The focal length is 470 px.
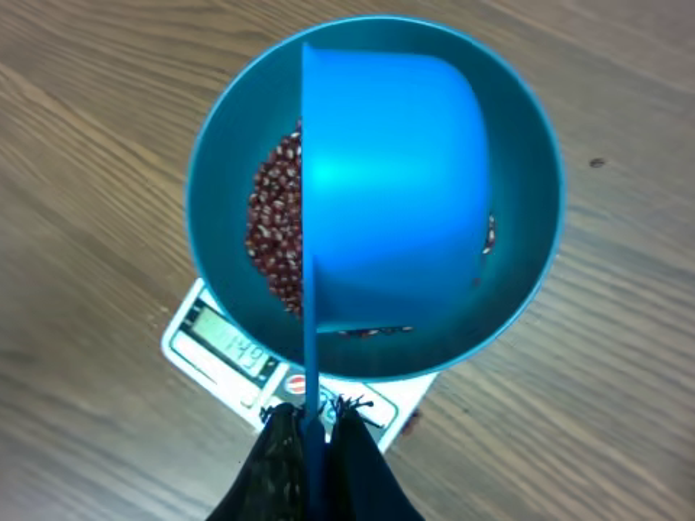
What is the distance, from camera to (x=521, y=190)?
0.227 m

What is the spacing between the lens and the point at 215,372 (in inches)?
11.45

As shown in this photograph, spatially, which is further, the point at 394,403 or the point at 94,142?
the point at 94,142

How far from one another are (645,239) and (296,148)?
22.1cm

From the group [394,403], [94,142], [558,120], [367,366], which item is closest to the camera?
[367,366]

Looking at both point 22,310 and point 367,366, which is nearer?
point 367,366

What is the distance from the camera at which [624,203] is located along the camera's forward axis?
299mm

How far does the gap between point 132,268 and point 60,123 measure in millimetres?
130

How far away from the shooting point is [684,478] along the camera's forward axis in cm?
27.4

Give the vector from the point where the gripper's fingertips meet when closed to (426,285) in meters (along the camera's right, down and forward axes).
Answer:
(0.021, -0.029, 0.010)

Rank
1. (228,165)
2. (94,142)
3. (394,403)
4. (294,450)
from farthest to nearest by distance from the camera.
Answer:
(94,142), (394,403), (228,165), (294,450)

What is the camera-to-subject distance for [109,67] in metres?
0.347

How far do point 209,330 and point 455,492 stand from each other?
0.180 metres

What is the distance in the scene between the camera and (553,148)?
201mm

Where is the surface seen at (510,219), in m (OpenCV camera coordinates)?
(0.081, -0.021, 0.237)

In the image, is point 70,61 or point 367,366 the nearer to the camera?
point 367,366

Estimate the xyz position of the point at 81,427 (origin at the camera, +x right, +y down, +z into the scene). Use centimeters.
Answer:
(-18.0, 11.4, 31.0)

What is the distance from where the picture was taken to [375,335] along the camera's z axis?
254 mm

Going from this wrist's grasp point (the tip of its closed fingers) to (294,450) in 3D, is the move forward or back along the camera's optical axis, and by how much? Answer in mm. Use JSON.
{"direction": "back", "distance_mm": 24}

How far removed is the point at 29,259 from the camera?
33.1 centimetres

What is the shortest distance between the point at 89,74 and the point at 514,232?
32.8 centimetres

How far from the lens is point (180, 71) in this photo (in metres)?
0.341

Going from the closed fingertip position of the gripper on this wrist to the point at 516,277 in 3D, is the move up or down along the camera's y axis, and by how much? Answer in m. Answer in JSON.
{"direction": "up", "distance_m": 0.027}

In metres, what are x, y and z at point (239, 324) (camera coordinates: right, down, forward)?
(-0.048, 0.029, 0.206)

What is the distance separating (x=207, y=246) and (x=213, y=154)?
4.7 cm

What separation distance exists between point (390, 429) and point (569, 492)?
0.112m

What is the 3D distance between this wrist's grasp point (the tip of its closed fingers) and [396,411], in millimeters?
189
